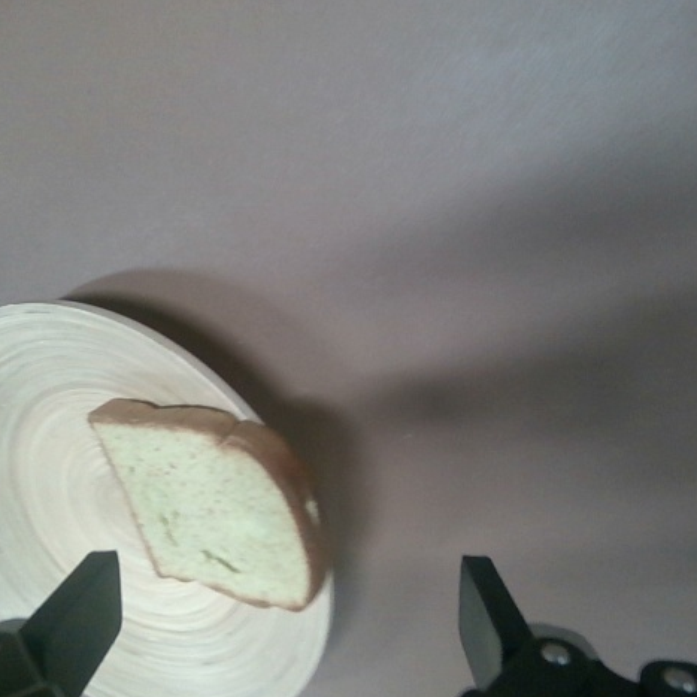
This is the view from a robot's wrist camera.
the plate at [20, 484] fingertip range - 316 mm.
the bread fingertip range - 138 mm.
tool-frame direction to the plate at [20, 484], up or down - Down.
